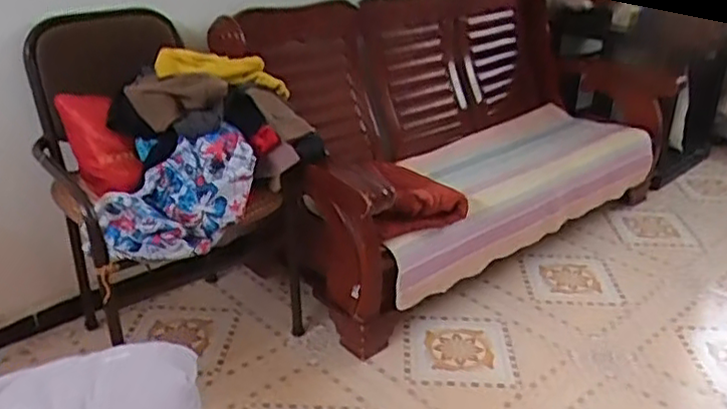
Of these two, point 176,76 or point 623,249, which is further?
point 623,249

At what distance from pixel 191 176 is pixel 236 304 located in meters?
0.639

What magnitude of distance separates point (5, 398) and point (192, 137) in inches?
36.16

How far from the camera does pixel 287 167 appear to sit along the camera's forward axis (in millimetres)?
1654

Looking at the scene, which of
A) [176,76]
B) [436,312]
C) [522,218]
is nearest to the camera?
[176,76]

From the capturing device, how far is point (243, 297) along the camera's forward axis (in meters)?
2.040

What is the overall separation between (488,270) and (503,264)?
0.259 ft

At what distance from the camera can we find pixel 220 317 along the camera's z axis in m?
1.961

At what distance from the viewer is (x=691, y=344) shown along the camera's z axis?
2.070m

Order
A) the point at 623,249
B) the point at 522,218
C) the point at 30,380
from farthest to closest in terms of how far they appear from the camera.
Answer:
1. the point at 623,249
2. the point at 522,218
3. the point at 30,380

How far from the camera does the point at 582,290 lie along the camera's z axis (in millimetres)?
2334

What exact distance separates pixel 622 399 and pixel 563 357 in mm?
227

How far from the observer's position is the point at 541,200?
253.9 cm

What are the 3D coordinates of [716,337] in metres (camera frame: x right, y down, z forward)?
(1.127, 0.425, 2.108)

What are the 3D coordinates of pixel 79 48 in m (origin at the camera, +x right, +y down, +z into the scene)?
(-0.649, -0.357, 1.511)

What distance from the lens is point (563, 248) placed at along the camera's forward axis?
2654mm

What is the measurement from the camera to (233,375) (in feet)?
5.754

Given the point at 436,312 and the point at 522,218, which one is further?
the point at 522,218

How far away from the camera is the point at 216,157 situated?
1511 mm

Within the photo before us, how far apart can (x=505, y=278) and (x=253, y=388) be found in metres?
1.017

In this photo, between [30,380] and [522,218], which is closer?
[30,380]

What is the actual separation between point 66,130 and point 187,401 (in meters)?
1.095

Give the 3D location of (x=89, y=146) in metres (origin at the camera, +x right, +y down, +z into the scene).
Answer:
(-0.648, -0.137, 1.564)
